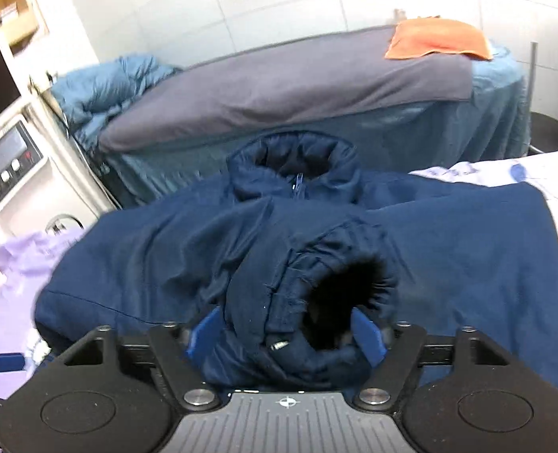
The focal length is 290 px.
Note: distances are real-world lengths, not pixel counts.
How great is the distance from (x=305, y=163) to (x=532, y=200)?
26.1 centimetres

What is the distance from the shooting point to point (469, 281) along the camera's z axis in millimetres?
182

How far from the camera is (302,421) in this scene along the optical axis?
4.9cm

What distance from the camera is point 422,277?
0.190 meters

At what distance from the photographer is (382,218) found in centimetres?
22.9

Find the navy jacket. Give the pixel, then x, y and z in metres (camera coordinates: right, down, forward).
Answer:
(158, 259), at (-0.112, 0.029, 0.262)

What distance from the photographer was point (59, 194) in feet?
2.293

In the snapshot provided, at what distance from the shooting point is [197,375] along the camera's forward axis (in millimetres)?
66

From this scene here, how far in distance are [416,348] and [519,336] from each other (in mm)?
147

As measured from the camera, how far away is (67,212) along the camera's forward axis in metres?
0.732

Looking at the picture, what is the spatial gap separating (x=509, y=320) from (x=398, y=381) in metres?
0.164

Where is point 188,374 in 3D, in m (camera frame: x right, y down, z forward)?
(-0.023, 0.036, 0.065)

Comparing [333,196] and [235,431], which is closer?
[235,431]

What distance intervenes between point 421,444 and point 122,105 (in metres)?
1.565

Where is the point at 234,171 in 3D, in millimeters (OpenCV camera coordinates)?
(-54, -67, 359)

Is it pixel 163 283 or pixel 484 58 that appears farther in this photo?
pixel 484 58

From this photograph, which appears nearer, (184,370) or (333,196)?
(184,370)

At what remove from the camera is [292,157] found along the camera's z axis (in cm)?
36.4
